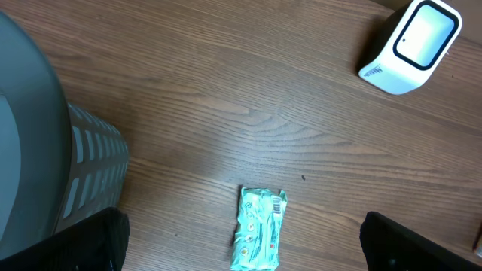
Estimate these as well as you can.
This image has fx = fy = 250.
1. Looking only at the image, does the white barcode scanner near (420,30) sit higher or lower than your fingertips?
higher
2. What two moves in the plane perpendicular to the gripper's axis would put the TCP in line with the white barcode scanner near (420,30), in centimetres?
right 26.3 centimetres / up 5.5 centimetres
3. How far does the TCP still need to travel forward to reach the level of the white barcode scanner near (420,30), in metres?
0.319 metres
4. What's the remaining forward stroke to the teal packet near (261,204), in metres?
0.217 metres
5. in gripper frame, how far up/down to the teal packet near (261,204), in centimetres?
down 18.4 centimetres
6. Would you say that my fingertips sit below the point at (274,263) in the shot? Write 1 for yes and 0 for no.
0
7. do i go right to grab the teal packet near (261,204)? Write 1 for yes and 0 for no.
1
